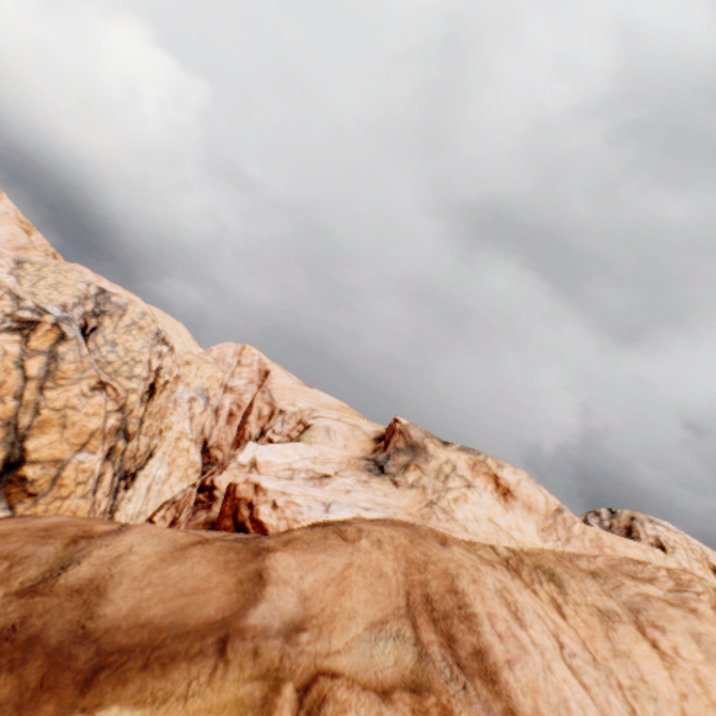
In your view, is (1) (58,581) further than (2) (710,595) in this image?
No

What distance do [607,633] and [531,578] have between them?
1804mm

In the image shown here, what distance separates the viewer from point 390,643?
5541 millimetres

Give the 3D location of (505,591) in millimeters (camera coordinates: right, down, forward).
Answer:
(2401, 3710, 7559)

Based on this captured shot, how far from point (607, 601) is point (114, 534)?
330 inches

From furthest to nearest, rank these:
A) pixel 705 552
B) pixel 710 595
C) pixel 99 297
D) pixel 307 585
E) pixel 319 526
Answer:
pixel 705 552 → pixel 99 297 → pixel 710 595 → pixel 319 526 → pixel 307 585

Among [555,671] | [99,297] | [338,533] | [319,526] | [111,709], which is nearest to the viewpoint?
[111,709]

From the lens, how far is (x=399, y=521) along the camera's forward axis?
9130 millimetres

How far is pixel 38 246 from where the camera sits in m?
33.9

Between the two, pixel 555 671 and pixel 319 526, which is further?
pixel 319 526

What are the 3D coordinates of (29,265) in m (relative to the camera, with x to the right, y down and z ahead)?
(-20.45, -5.95, 30.82)

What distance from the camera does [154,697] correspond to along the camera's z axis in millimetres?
4156

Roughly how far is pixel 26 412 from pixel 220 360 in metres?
25.2

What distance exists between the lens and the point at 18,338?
27615mm

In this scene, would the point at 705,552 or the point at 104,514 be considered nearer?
the point at 104,514

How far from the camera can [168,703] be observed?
13.6 ft

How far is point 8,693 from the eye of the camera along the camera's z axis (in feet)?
12.8

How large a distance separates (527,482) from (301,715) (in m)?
36.0

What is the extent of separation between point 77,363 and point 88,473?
697 cm

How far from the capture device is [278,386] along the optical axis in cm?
4724

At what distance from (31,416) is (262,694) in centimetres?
2939

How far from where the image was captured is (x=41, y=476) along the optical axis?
29038mm

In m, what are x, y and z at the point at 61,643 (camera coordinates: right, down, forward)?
(-2.39, 2.32, 4.22)
